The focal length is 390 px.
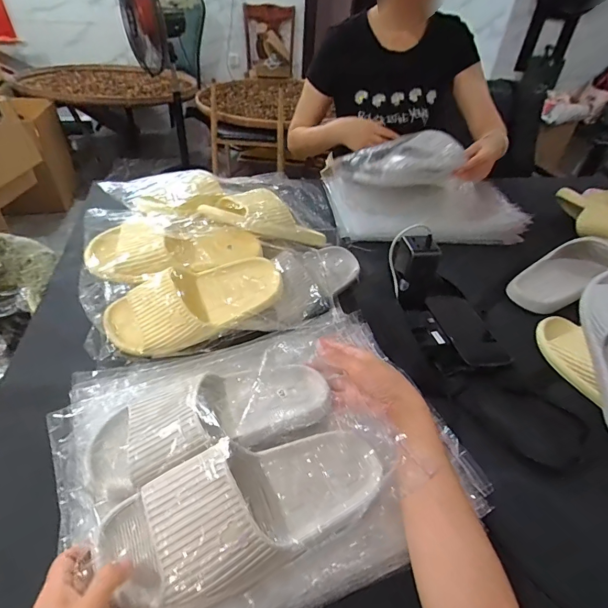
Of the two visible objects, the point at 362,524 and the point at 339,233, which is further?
the point at 339,233

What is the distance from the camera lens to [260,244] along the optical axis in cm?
63.6

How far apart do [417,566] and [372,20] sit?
126.2 centimetres

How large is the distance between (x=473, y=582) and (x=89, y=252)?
61.7cm

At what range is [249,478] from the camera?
0.388m

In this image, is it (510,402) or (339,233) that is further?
(339,233)

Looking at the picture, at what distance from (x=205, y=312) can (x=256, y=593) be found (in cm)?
35.8

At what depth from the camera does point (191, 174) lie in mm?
652

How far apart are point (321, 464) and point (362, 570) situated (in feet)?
0.330

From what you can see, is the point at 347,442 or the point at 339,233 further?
the point at 339,233

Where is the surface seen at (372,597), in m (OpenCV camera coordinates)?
(0.075, 0.319, 0.420)

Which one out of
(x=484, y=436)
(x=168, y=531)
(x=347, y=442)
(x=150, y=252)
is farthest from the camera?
(x=150, y=252)

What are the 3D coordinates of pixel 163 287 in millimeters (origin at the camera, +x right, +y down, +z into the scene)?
(-192, -22, 530)

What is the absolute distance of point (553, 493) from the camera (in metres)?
0.449

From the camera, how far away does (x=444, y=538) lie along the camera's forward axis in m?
0.346

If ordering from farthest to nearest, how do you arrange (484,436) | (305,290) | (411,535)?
1. (305,290)
2. (484,436)
3. (411,535)

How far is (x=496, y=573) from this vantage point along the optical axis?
13.04 inches

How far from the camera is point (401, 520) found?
0.386 metres

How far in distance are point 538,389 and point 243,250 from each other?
48.2 cm

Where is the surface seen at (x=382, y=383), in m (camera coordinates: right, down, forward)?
(0.086, 0.088, 0.433)

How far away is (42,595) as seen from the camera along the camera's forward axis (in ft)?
0.926

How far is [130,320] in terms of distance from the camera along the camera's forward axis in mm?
552

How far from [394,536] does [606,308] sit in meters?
0.419
